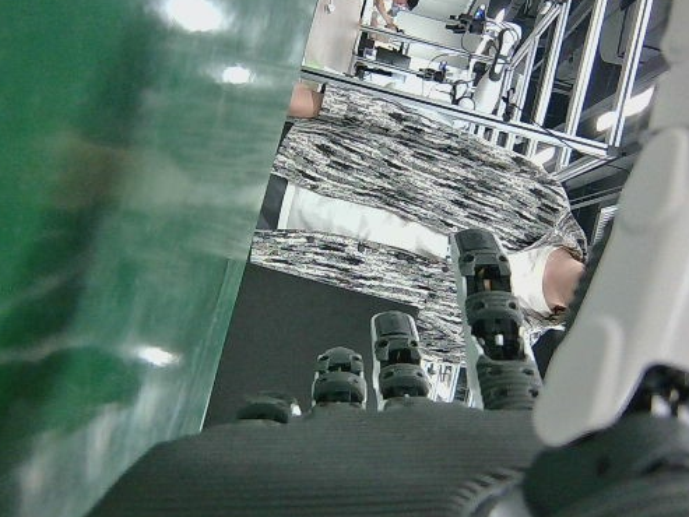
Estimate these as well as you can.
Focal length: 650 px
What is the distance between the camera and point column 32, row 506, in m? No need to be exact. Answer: Approximately 0.13 m.
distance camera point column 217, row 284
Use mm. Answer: Approximately 268 mm.
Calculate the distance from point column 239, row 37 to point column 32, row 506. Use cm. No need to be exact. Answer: Approximately 13 cm.
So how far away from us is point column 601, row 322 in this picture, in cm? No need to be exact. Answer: Approximately 7 cm.
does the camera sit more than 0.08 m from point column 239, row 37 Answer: Yes.
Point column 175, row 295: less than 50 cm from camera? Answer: Yes.
